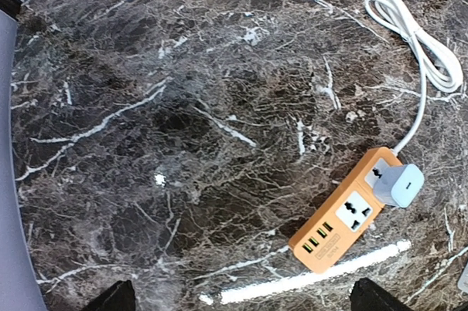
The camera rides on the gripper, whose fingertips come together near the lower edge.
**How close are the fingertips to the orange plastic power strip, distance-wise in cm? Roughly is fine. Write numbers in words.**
twenty-one centimetres

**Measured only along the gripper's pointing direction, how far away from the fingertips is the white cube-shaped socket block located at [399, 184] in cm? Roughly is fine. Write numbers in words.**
thirteen centimetres

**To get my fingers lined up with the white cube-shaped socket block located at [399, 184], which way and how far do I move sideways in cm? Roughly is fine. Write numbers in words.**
right by fifteen centimetres

